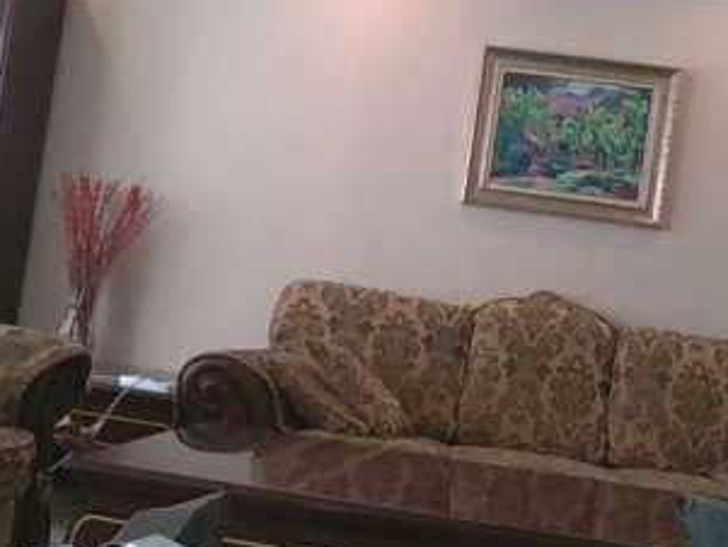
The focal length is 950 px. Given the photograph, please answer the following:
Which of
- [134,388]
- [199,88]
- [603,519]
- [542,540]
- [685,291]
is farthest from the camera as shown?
[199,88]

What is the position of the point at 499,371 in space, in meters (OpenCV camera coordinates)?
(0.496, 0.359, 3.441)

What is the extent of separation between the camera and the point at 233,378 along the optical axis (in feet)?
9.71

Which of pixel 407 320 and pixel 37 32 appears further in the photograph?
pixel 37 32

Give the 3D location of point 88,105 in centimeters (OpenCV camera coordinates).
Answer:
(-115.6, -70.6, 405.8)

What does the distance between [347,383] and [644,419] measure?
109.3cm

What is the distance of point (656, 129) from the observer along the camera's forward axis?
3.72 metres

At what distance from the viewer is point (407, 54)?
389.0 centimetres

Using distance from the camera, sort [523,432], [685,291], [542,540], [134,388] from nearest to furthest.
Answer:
[542,540] → [134,388] → [523,432] → [685,291]

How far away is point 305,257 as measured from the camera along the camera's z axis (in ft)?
12.76

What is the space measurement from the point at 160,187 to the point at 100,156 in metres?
0.30

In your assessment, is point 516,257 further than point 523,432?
Yes

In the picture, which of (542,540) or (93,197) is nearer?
(542,540)

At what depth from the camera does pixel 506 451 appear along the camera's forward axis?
3332mm

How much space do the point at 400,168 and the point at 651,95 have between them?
1044 mm

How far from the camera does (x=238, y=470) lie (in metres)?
1.80

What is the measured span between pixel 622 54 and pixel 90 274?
2.30m

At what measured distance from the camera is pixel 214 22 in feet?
13.16

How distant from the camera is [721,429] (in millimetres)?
3263

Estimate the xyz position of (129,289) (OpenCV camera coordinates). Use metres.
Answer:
(-0.968, 0.067, 3.974)

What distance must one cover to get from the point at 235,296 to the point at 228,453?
194.7 cm

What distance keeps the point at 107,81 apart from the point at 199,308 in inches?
41.06

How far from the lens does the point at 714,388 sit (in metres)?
3.30
